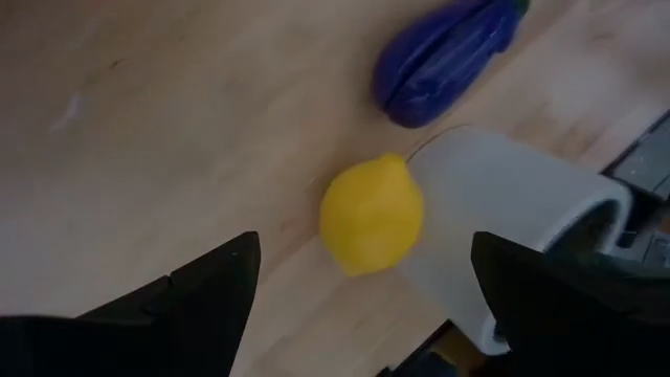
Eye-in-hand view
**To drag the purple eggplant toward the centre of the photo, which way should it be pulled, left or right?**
left

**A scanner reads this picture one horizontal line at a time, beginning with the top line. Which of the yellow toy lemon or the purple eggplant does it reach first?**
the purple eggplant

